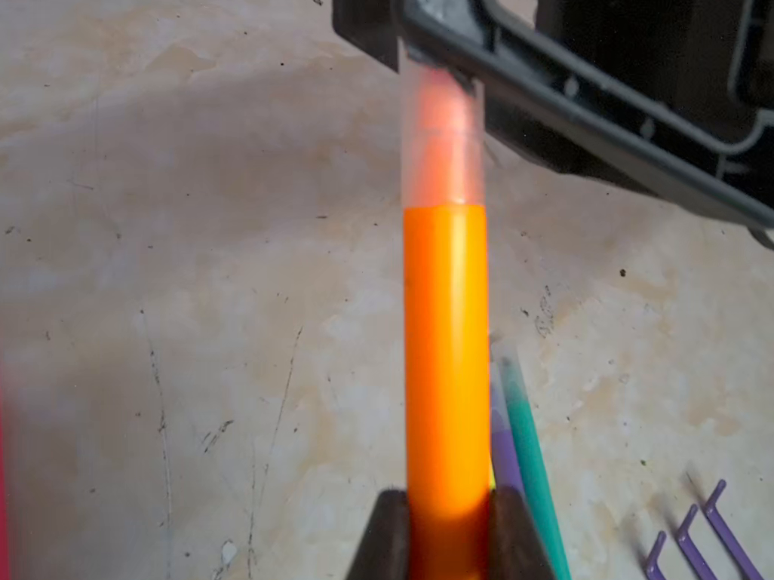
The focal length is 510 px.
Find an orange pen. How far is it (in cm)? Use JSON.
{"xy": [445, 218], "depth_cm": 8.2}
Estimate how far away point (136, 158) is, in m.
0.29
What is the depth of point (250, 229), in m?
0.29
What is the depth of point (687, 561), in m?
0.28
